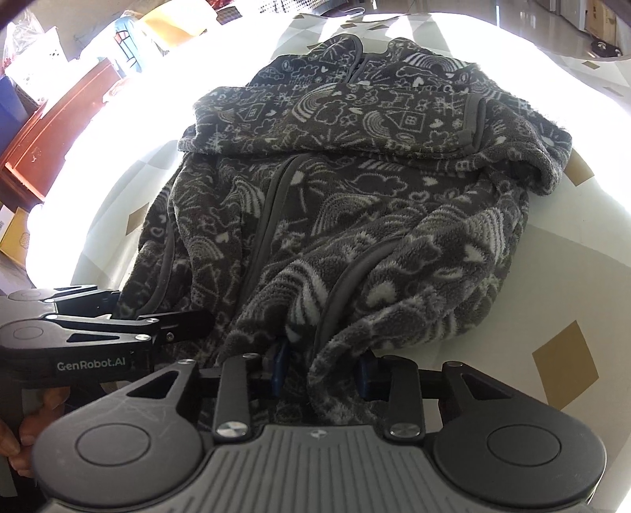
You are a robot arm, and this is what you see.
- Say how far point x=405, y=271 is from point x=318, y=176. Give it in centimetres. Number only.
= 12.3
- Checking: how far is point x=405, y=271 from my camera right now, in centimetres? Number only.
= 10.3
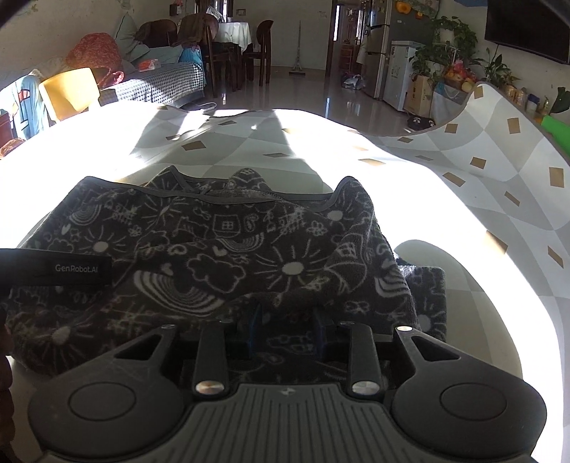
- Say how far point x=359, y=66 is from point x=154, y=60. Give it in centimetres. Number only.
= 258.9
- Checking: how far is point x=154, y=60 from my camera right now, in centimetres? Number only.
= 119.0
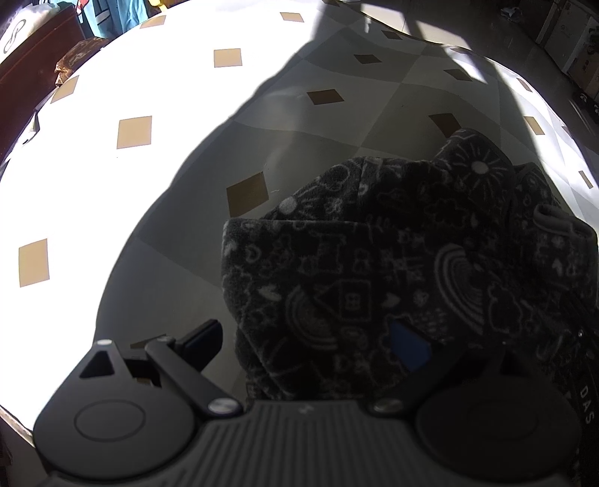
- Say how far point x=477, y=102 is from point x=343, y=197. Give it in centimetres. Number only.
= 29.7
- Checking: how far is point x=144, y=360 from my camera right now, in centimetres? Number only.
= 8.3
